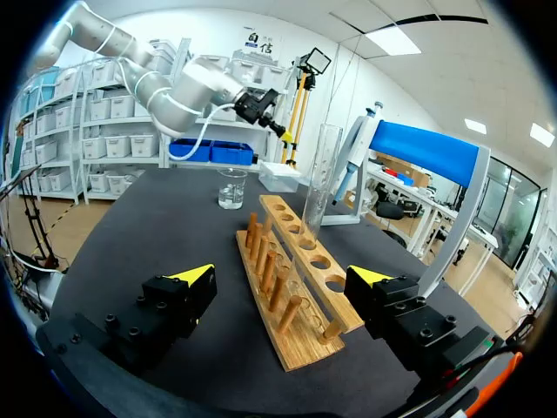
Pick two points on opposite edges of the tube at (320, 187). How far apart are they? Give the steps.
Physical size ~ 2.0 cm
Edge pixels: (309, 185), (330, 189)
Size in pixels = sqrt((330 - 309)**2 + (189 - 185)**2) = 21 px
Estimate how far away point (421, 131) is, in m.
0.22
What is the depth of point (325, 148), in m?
0.15
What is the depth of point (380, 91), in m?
2.58
